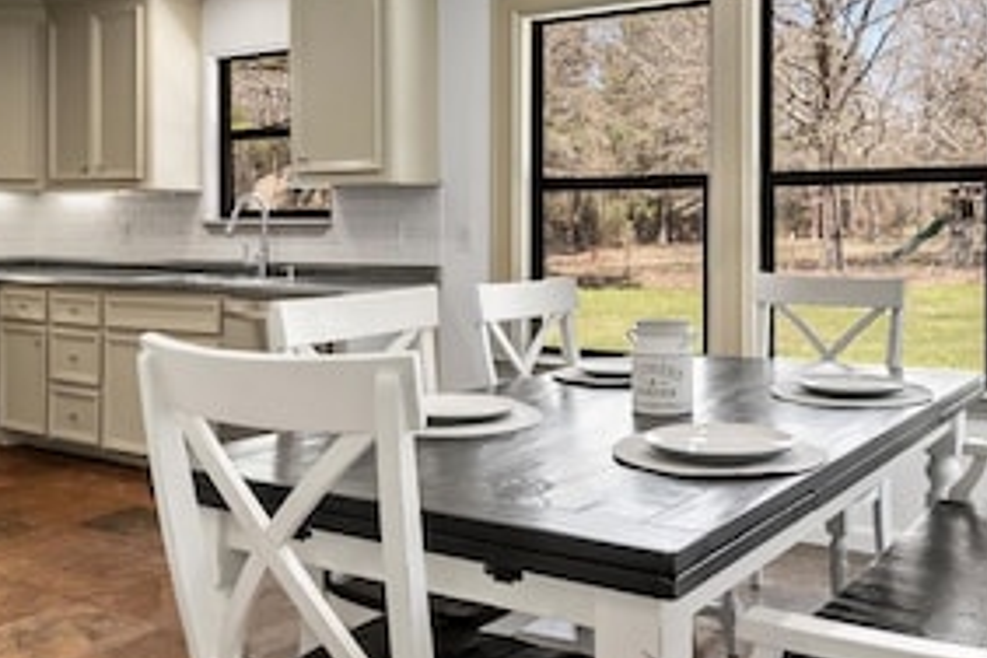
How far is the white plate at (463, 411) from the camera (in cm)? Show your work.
Edges: (423, 409), (516, 409)
Physical size ≈ 17.7 cm
Size in the image = 516 − 423 = 93 px
Focal length ≈ 1140 px
Distance = focal length × physical size / size in the image = 1140 × 17.7 / 93 = 217.0 cm
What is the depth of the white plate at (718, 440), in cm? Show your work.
Edges: (647, 442), (793, 442)
Physical size ≈ 24.3 cm
Size in the image = 793 − 647 = 146 px
Distance = focal length × physical size / size in the image = 1140 × 24.3 / 146 = 189.7 cm
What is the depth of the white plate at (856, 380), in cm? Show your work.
Edges: (794, 377), (904, 390)
Physical size ≈ 24.2 cm
Size in the image = √((904 − 794)² + (390 − 377)²) = 111 px
Distance = focal length × physical size / size in the image = 1140 × 24.2 / 111 = 248.5 cm
